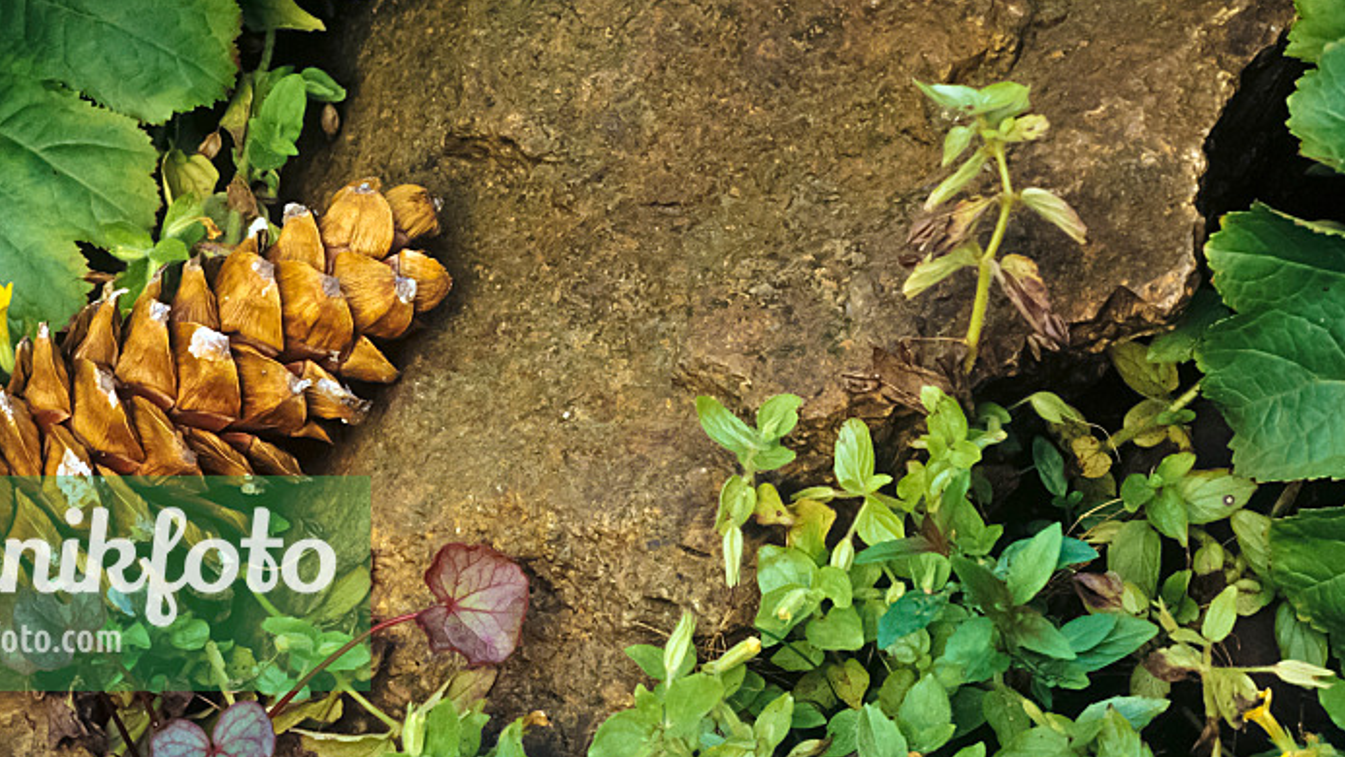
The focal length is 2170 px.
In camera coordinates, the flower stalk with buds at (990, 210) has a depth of 65.7 centimetres.
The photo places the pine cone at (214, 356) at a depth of 68.6 centimetres.
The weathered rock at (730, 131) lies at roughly 70.2 centimetres from the camera.
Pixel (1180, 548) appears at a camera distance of 68.5 centimetres.
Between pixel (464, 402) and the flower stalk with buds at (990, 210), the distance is 17.8 centimetres.
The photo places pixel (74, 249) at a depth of 74.8 centimetres.
